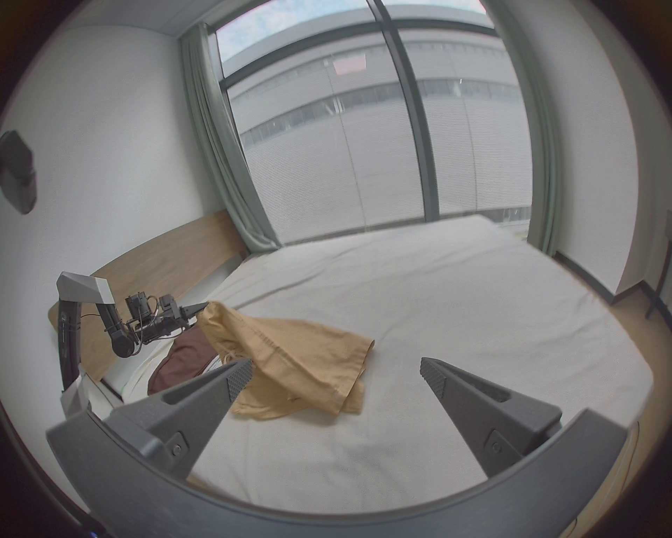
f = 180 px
[request] So how much further back is the spot at pixel (315, 211) than the spot at pixel (325, 251), then?
[reply] My estimate is 9.1 in.
[request] So how much further back is the spot at pixel (261, 227) than the spot at pixel (412, 258), then?
[reply] My estimate is 24.4 in.
[request] So how much further back is the spot at pixel (229, 157) than the spot at pixel (399, 396), then?
[reply] My estimate is 32.3 in.
[request] Depth to the spot at pixel (282, 164), please.
[reply] It's roughly 50.5 in from the lens.
